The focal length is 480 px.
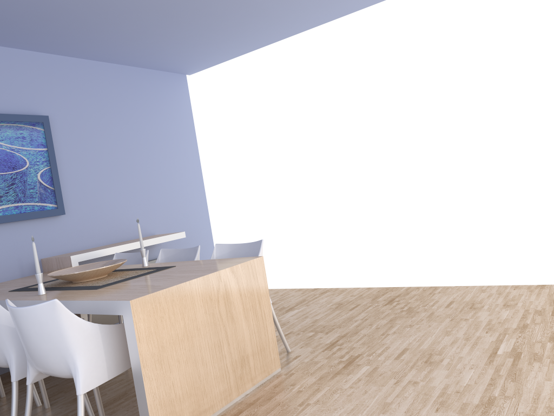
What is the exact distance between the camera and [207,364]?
2467mm

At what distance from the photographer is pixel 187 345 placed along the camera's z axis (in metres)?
2.37

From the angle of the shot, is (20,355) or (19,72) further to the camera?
(19,72)

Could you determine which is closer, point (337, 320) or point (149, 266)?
point (149, 266)

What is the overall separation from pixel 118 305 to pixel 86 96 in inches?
126

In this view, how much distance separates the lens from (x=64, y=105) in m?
4.54

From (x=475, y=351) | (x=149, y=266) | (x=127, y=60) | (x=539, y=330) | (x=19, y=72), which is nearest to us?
(x=475, y=351)

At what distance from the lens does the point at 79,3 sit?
3.55 metres

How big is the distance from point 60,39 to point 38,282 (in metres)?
2.40

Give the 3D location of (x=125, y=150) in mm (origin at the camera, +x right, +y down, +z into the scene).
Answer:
(-1597, -600, 5048)

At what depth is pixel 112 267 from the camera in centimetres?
304

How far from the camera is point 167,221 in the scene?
17.7 feet

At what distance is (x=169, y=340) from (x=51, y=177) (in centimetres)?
266

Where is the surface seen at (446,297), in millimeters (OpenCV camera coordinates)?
(1419, 749, 4015)

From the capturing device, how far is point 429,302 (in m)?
3.95

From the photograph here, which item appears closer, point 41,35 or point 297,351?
point 297,351

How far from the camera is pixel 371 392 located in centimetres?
246

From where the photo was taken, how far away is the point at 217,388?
251cm

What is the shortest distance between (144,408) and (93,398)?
1.04m

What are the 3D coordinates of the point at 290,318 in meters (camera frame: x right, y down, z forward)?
(0.11, 0.95, 4.13)

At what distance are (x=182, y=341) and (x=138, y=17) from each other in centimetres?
284

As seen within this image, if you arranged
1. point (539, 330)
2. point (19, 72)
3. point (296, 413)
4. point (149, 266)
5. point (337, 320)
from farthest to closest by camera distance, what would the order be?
point (19, 72) > point (337, 320) > point (149, 266) > point (539, 330) > point (296, 413)

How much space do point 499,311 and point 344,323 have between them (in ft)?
3.68
